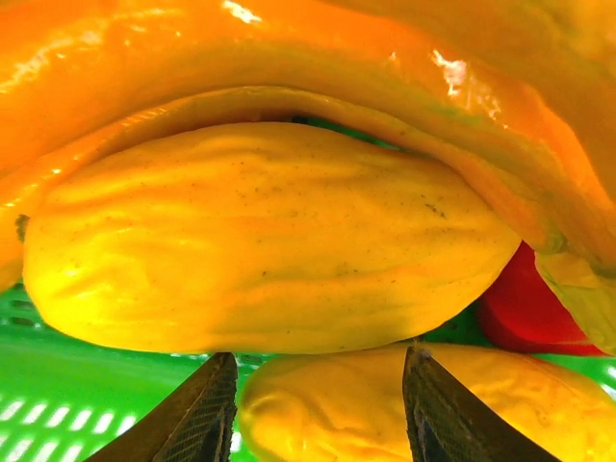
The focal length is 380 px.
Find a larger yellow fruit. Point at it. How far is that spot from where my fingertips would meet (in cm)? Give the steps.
Where the fingertips would meet: at (319, 369), depth: about 9.5 cm
Larger yellow fruit: at (260, 241), depth: about 8.1 cm
Ahead = object depth - fingertip depth = 8.1 - 9.5 = -1.4 cm
Right of the fingertips: about -1.3 cm
Down from the fingertips: about -3.3 cm
Distance = sqrt(ahead^2 + right^2 + down^2) = sqrt((-1.4)^2 + (-1.3)^2 + (-3.3)^2) = 3.8 cm
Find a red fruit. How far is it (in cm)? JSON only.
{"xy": [520, 318], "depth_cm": 12.1}
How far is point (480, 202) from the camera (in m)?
0.09
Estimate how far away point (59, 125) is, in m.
0.07
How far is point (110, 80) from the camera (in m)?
0.07
